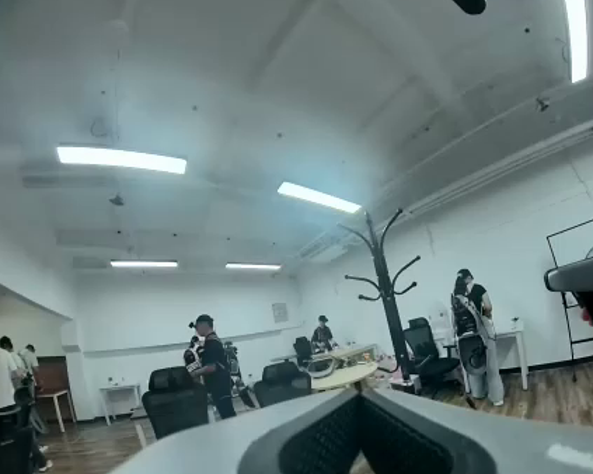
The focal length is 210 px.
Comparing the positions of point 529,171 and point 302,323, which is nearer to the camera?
point 529,171

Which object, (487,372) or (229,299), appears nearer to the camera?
(487,372)

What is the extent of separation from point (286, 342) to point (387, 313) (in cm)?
522.2

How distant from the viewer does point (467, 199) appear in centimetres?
250.7

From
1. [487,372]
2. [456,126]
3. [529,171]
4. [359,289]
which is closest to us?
[487,372]

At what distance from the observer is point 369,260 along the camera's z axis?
400.0cm

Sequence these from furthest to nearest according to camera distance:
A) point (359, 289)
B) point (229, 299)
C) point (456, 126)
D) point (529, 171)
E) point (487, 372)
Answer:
point (229, 299), point (359, 289), point (456, 126), point (529, 171), point (487, 372)

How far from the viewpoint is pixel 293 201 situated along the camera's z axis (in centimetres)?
374.2

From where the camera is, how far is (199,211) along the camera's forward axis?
3.575m

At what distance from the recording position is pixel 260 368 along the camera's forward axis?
468.2 cm

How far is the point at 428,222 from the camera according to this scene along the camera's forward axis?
3.040m

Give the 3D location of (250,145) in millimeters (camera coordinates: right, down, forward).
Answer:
(-615, -1177, 2790)

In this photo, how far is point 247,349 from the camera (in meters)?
4.799

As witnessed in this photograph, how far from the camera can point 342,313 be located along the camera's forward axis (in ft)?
14.447

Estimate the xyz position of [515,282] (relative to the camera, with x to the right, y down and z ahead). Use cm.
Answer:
(272.5, 43.7, 172.3)

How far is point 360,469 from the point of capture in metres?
0.999

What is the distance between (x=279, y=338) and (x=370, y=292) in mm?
2905

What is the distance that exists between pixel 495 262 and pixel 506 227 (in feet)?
1.688

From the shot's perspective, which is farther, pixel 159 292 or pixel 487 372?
pixel 159 292

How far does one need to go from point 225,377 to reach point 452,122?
442.4cm

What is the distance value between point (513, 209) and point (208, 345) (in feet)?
13.708

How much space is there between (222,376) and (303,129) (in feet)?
9.974

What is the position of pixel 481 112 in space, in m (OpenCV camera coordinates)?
(2.420, -1.972, 2.180)
